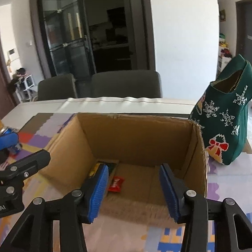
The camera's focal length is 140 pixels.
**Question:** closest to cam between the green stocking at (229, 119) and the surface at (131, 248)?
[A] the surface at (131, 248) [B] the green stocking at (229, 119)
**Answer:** A

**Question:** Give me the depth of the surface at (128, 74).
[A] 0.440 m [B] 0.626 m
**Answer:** B

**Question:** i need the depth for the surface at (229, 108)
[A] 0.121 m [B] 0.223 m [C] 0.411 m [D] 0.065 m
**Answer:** B

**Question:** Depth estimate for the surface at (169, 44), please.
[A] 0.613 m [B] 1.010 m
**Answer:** B

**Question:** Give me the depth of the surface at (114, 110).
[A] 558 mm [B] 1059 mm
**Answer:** A

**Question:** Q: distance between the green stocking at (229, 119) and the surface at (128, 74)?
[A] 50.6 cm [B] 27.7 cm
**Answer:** A

